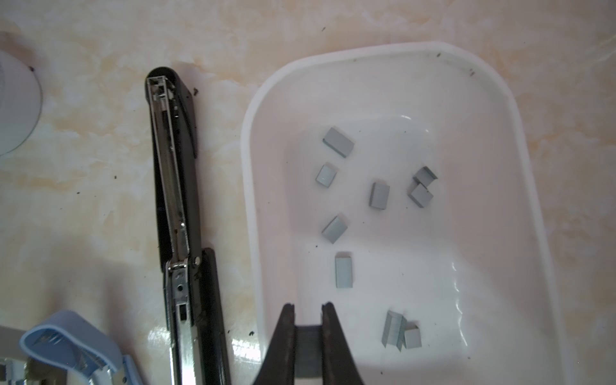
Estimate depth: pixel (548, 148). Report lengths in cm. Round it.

19 centimetres

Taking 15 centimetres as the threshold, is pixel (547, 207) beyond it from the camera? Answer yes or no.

yes

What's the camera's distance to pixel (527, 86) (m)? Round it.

0.20 metres

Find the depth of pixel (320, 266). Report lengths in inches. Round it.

7 inches

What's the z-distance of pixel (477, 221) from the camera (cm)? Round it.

16 centimetres

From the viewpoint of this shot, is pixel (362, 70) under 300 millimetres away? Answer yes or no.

yes

